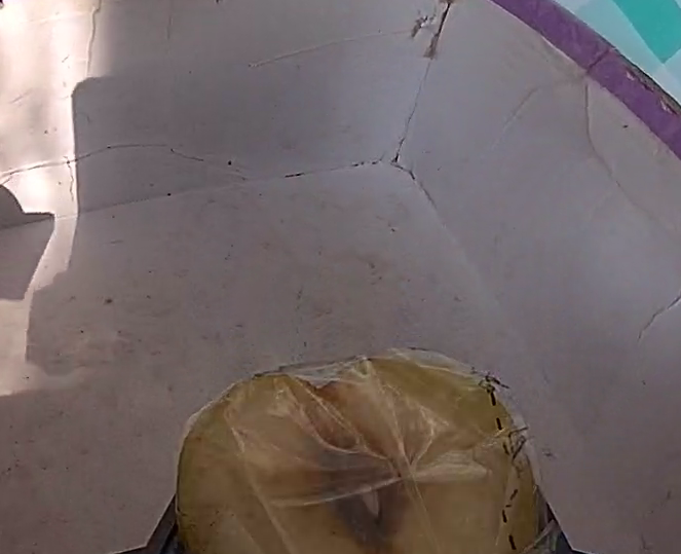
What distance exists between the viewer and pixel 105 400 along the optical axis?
0.21 meters

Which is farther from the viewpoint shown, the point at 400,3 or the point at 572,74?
the point at 400,3

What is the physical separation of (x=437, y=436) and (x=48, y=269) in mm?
197

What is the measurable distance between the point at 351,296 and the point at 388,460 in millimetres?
160

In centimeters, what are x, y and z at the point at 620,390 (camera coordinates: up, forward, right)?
(-4.1, 21.9, 10.5)

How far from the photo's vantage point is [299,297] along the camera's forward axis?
10.09 inches

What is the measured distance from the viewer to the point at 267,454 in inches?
4.11

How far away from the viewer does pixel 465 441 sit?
104mm

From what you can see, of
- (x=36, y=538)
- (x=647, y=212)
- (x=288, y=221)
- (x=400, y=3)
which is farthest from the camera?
(x=288, y=221)

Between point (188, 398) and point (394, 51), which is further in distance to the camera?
point (394, 51)

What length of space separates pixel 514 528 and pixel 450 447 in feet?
0.06

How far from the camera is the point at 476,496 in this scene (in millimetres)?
96

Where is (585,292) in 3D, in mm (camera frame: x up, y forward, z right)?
(-5, 231, 94)

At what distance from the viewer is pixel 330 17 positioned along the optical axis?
0.25m

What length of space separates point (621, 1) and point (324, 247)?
253 millimetres

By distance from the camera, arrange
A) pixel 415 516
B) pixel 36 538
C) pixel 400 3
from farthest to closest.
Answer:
pixel 400 3 > pixel 36 538 > pixel 415 516

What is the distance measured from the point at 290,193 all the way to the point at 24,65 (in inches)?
5.33

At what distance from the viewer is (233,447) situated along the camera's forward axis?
10.6 centimetres

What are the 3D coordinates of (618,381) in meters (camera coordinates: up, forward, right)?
(-0.038, 0.219, 0.104)

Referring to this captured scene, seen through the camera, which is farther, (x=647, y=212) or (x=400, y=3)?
(x=400, y=3)

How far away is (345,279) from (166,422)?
9.8 cm

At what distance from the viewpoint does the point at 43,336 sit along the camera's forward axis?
0.727ft

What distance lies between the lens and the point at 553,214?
0.792 ft
